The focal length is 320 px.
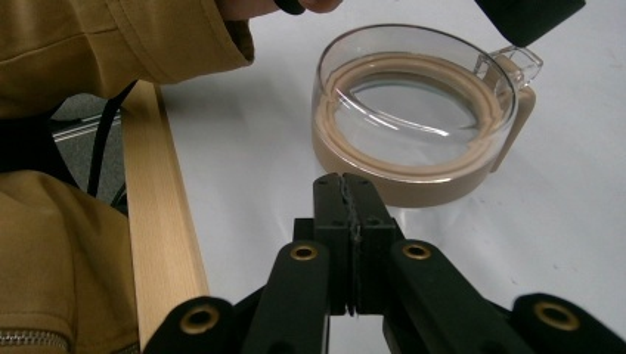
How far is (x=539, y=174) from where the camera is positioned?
222mm

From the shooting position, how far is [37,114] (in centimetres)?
26.2

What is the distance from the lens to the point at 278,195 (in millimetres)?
221

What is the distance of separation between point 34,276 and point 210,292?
0.294ft

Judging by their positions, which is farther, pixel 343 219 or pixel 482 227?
pixel 482 227

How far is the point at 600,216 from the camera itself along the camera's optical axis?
202 mm

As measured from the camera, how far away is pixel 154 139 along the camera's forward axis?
263 millimetres

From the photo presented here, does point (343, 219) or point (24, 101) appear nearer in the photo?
point (343, 219)

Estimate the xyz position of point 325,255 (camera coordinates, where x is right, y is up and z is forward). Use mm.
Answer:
(3, -17, 68)

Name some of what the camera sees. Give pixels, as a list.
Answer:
- jar (417, 111)

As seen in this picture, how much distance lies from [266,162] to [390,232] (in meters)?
0.175

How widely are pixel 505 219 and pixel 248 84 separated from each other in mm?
229

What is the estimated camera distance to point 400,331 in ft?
0.213

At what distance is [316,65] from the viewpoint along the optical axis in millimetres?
304

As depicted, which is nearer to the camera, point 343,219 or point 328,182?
point 343,219

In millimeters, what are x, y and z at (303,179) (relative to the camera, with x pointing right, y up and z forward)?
(-6, -2, 228)

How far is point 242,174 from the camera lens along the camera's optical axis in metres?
0.233

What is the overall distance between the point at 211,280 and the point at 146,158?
122 millimetres
